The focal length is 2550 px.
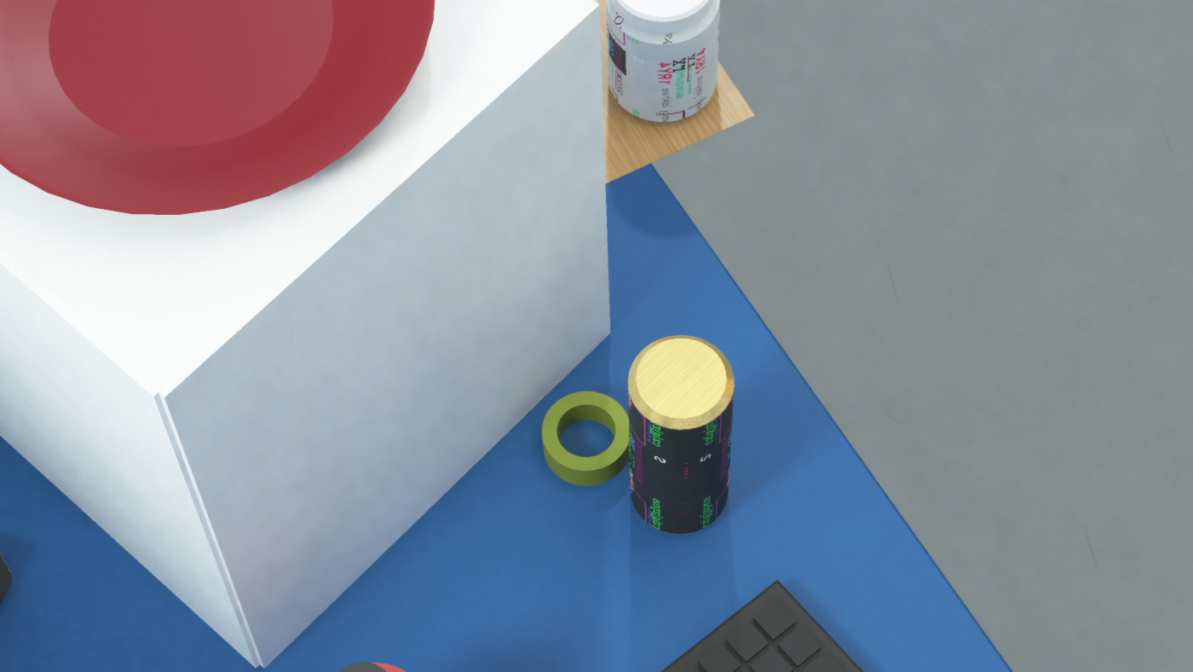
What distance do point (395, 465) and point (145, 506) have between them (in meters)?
0.133

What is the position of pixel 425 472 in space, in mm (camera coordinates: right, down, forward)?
(-90, 72, 1345)

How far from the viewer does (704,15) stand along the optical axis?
1.422 metres

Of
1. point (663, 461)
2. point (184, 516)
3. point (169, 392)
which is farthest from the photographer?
point (663, 461)

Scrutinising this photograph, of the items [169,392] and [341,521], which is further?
[341,521]

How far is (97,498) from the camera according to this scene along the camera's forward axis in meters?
1.327

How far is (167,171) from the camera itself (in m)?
1.108

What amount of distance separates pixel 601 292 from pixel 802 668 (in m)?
0.230

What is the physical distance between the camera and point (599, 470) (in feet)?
4.500

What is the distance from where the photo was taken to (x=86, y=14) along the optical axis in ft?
3.798

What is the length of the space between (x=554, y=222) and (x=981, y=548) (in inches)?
39.63

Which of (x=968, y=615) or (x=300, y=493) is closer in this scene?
(x=300, y=493)

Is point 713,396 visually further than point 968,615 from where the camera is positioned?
No

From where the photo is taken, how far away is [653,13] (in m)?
1.409

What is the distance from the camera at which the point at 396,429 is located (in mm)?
1279

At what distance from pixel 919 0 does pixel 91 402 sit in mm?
1450

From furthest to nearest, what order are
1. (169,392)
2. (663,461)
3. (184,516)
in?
1. (663,461)
2. (184,516)
3. (169,392)

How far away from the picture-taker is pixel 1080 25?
2.445 m

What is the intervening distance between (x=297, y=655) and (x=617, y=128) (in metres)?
0.370

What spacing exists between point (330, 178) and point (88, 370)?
137mm

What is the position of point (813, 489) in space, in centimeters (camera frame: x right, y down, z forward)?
(11.8, 8.3, 138.2)

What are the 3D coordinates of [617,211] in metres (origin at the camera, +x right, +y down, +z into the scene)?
(0.012, -0.072, 1.470)

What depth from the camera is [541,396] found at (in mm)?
1408
